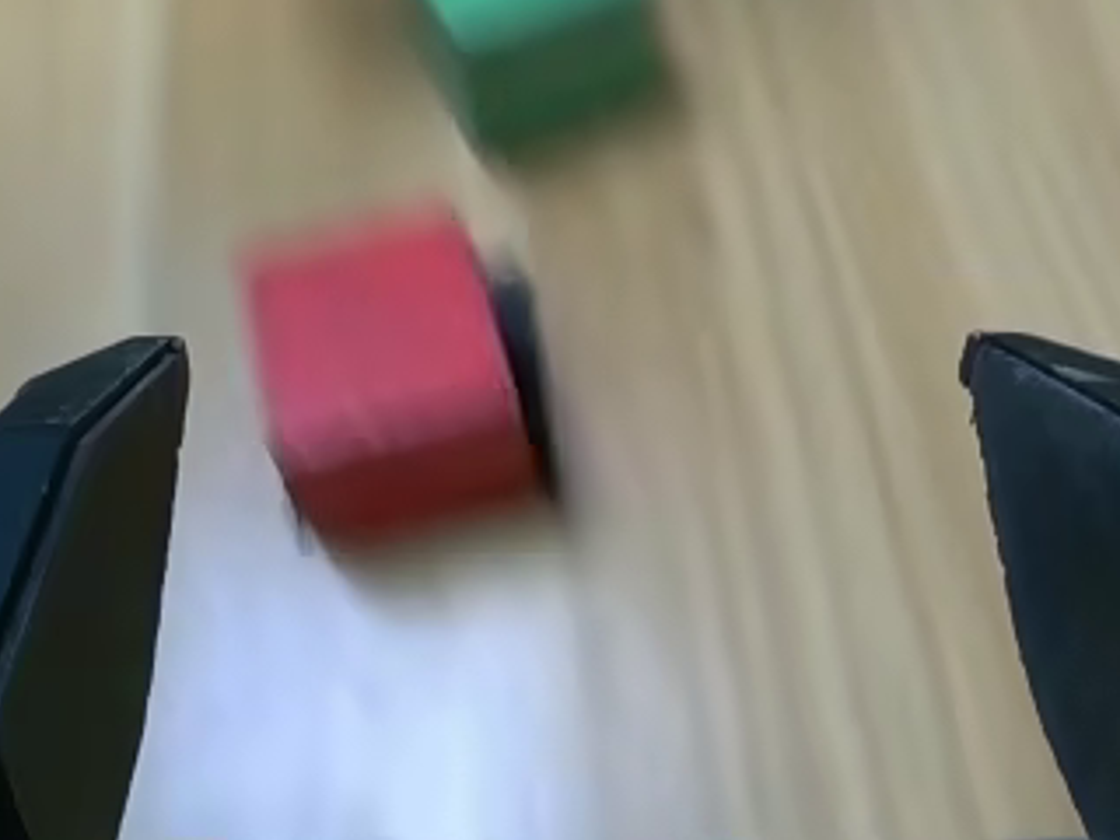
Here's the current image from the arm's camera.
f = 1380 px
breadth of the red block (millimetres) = 38
